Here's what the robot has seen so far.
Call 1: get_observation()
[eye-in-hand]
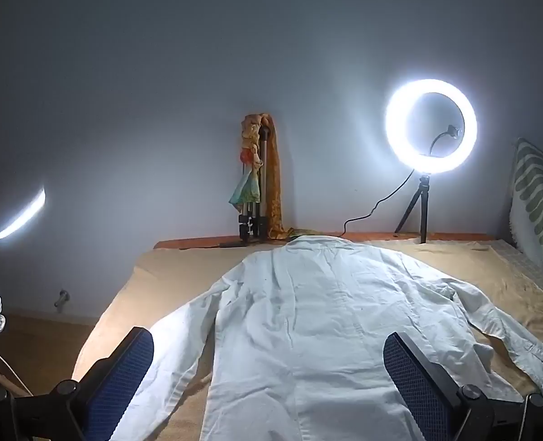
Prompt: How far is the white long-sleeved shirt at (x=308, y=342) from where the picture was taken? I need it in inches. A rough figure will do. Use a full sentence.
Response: The white long-sleeved shirt at (x=308, y=342) has a depth from the camera of 15 in.

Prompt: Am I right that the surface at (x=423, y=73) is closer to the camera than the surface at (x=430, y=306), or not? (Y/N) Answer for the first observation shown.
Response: N

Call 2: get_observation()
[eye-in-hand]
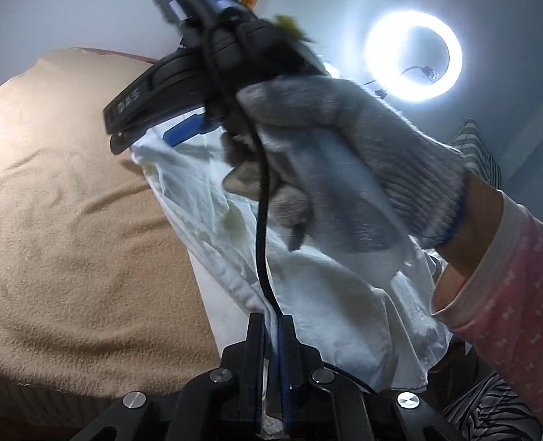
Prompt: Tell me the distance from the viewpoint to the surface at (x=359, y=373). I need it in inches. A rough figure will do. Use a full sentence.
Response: Looking through the camera, the surface at (x=359, y=373) is about 8 in away.

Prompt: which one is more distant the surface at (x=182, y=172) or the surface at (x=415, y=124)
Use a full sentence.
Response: Between the surface at (x=415, y=124) and the surface at (x=182, y=172), the one that lies farther from the camera is the surface at (x=415, y=124).

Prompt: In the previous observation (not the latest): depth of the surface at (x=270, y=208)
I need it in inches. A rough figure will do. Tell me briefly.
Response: The scene depth at the surface at (x=270, y=208) is 29 in.

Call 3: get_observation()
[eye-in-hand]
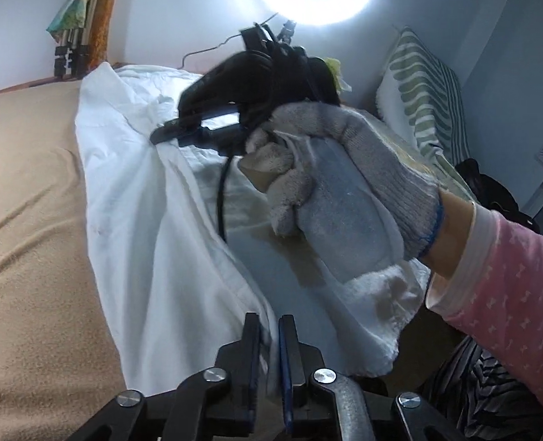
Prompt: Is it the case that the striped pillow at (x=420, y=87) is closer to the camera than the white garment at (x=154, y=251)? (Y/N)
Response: N

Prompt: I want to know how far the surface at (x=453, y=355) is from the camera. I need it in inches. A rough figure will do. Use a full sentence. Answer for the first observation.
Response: As far as I can tell, the surface at (x=453, y=355) is 12 in from the camera.

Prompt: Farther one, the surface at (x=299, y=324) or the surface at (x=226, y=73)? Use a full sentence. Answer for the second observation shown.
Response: Of the surface at (x=299, y=324) and the surface at (x=226, y=73), the more distant from the viewpoint is the surface at (x=299, y=324).

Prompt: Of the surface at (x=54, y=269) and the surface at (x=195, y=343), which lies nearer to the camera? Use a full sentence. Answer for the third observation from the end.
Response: Of the two, the surface at (x=54, y=269) and the surface at (x=195, y=343), the one nearest the camera is the surface at (x=195, y=343).

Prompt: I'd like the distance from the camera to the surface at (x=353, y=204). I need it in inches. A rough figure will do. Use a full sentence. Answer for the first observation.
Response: The camera is separated from the surface at (x=353, y=204) by 31 in.

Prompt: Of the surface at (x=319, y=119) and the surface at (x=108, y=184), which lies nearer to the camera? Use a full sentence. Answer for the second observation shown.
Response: Of the surface at (x=319, y=119) and the surface at (x=108, y=184), the one in front from the camera's view is the surface at (x=319, y=119).

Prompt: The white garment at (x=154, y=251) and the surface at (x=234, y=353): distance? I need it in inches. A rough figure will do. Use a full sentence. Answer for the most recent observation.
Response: The segment joining the white garment at (x=154, y=251) and the surface at (x=234, y=353) has a length of 4 in.

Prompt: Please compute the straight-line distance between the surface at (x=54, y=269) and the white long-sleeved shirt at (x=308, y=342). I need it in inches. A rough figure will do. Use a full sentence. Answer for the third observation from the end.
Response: As the crow flies, the surface at (x=54, y=269) to the white long-sleeved shirt at (x=308, y=342) is 39 in.

